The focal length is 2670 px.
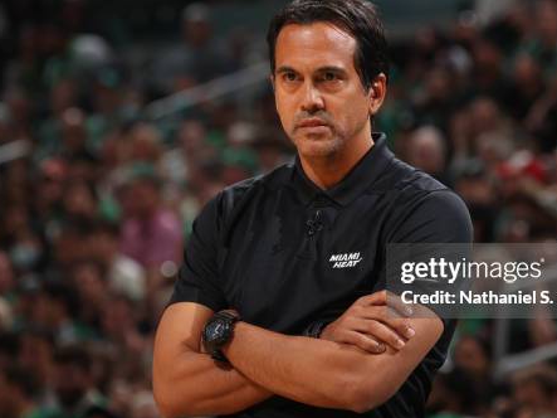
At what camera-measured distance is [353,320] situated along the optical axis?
524 cm

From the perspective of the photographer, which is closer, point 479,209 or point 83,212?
point 479,209

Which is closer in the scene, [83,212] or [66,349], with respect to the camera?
[66,349]

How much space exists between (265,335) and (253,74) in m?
17.9

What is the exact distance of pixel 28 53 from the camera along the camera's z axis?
25530 mm

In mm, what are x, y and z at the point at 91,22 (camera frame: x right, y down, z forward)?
(-1983, -1977, 28240)

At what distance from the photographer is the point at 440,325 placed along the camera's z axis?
5.35 metres

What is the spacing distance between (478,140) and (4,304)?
324 centimetres

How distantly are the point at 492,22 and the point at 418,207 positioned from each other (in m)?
15.8

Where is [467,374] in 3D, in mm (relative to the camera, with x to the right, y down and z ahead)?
(863, 757, 12196)

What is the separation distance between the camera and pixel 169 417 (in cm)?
582

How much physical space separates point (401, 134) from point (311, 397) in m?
13.4

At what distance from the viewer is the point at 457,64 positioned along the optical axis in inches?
794

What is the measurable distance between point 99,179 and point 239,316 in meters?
14.3

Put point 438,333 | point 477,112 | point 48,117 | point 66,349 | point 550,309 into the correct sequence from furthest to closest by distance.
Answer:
1. point 48,117
2. point 477,112
3. point 66,349
4. point 550,309
5. point 438,333

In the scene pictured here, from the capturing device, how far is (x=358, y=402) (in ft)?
16.9

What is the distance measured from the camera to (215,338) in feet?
18.1

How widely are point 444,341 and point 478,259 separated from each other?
45cm

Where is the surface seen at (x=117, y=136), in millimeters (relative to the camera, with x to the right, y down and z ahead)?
(-1269, -570, 21033)

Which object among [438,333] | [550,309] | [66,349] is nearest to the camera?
[438,333]

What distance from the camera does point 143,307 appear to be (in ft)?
51.6

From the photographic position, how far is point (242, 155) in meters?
18.7

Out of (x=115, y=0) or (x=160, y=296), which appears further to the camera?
(x=115, y=0)
